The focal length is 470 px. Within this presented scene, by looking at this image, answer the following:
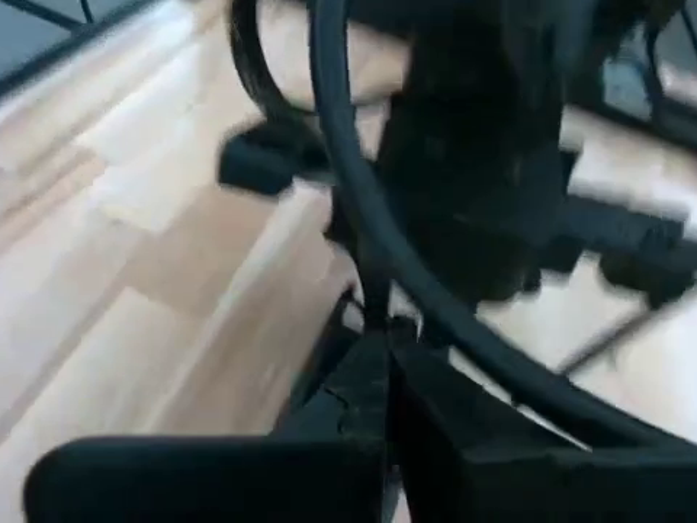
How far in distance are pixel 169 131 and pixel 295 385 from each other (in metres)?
0.192

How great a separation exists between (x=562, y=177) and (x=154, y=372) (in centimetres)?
18.3

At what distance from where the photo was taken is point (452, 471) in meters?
0.062

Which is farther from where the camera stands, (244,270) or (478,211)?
(244,270)

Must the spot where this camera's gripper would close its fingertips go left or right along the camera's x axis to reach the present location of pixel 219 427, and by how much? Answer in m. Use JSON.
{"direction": "left", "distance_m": 0.065}

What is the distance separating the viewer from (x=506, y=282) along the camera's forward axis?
0.464ft

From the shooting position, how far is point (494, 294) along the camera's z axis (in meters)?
0.144

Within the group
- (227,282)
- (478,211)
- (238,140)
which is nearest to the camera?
(478,211)

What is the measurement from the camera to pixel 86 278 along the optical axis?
231 millimetres

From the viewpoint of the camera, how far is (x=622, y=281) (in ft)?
0.573

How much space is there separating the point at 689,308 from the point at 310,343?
266mm

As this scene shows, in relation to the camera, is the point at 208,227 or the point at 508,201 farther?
the point at 208,227

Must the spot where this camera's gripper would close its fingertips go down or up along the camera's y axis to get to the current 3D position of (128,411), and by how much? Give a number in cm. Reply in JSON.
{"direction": "down", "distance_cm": 4.5}

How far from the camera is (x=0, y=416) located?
0.184 metres

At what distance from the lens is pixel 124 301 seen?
0.748 ft

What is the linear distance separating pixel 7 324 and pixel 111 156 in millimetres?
120

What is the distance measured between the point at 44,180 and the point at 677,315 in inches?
15.92

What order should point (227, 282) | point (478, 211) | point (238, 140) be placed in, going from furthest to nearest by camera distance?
point (227, 282) > point (238, 140) > point (478, 211)

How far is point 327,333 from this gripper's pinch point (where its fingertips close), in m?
0.138

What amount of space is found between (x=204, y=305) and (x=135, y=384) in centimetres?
5.0

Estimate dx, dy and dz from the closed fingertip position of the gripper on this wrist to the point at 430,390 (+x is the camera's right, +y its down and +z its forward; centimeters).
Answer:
(0.4, 0.1, -3.4)

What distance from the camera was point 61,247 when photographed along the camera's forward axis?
23.8 centimetres

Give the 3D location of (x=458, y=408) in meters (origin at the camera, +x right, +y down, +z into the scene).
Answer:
(0.016, 0.021, 0.068)

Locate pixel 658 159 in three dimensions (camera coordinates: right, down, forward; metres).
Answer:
(0.282, -0.093, 0.429)

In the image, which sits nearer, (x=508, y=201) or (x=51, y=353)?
(x=508, y=201)

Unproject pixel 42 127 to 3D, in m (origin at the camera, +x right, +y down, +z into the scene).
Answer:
(-0.189, -0.083, 0.285)

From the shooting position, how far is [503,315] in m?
0.281
